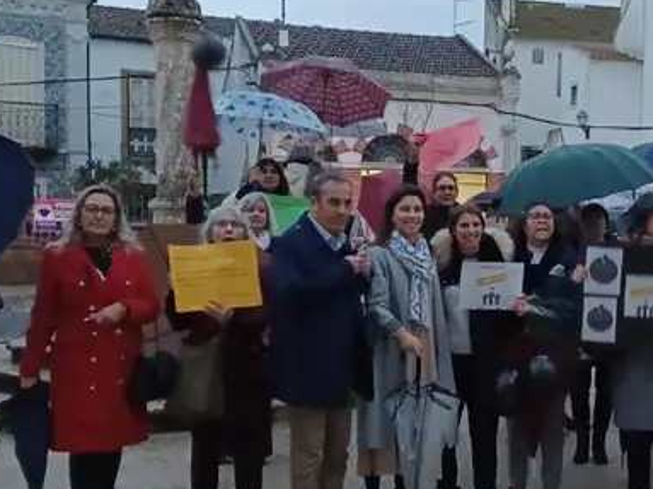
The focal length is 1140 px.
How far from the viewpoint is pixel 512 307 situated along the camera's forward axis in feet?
19.0

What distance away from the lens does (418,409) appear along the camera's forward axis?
5.75 metres

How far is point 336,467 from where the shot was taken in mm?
5676

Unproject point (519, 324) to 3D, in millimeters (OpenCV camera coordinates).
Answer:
(1034, 431, 6054)

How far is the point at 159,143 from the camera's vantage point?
35.0 ft

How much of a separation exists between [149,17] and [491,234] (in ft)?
16.7

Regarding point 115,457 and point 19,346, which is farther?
point 19,346

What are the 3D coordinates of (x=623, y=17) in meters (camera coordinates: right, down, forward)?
(9.19, -7.08, 34.77)

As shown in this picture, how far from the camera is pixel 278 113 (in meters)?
9.71

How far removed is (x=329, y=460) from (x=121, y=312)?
1228mm

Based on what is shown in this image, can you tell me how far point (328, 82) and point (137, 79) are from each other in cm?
1945

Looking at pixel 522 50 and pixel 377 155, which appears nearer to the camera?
pixel 377 155

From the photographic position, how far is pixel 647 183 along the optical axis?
650 centimetres

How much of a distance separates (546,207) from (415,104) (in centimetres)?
2834

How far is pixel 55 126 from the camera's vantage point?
27.7 metres

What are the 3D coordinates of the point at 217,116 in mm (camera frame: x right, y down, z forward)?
(-856, -1024, 9434)

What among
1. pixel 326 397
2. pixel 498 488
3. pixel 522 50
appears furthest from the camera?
pixel 522 50

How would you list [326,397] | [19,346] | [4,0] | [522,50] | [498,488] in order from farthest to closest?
1. [522,50]
2. [4,0]
3. [19,346]
4. [498,488]
5. [326,397]

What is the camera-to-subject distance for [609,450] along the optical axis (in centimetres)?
797

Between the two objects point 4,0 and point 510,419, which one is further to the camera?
point 4,0

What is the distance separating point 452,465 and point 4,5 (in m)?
22.8

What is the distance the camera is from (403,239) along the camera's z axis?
569 cm

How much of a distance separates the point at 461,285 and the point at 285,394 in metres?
1.09
